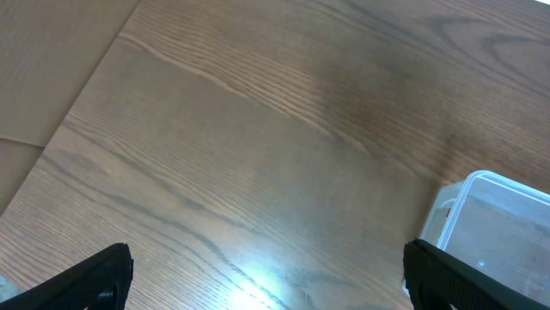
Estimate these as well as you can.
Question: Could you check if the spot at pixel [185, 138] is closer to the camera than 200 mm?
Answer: No

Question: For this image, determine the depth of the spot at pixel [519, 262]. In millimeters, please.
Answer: Roughly 380 mm

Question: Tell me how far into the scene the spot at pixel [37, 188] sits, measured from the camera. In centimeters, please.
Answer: Roughly 49 cm

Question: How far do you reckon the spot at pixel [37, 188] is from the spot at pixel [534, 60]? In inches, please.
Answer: Roughly 34 in

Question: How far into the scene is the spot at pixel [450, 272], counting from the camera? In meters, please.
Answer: Roughly 0.07 m

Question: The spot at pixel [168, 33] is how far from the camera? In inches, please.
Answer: Roughly 20 in

